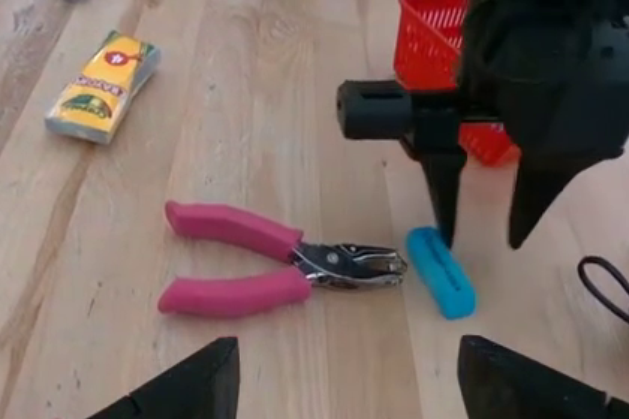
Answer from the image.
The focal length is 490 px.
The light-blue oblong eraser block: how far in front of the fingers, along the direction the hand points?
16.7 centimetres
